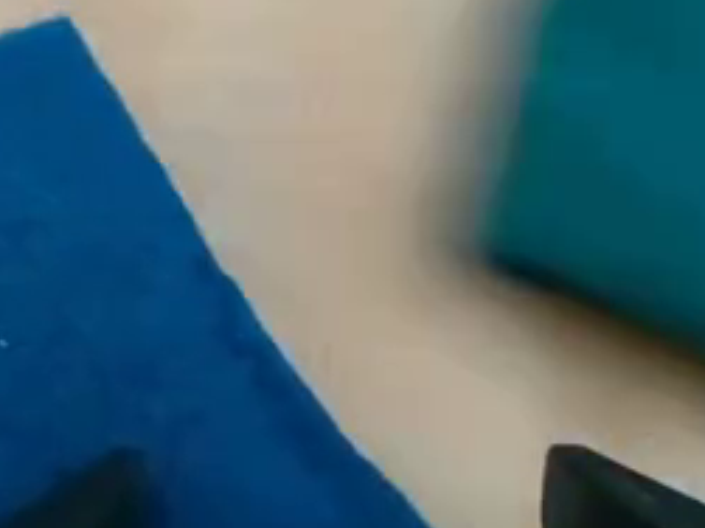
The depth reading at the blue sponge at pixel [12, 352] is 12 cm.
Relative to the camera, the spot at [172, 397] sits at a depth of 13 cm.
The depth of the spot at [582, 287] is 15 cm.
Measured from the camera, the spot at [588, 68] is 17 cm away.
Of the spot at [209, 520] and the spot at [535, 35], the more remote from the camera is the spot at [535, 35].
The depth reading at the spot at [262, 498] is 12 cm.
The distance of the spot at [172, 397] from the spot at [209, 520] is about 2 cm.
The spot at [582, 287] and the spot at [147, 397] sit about 7 cm from each other.
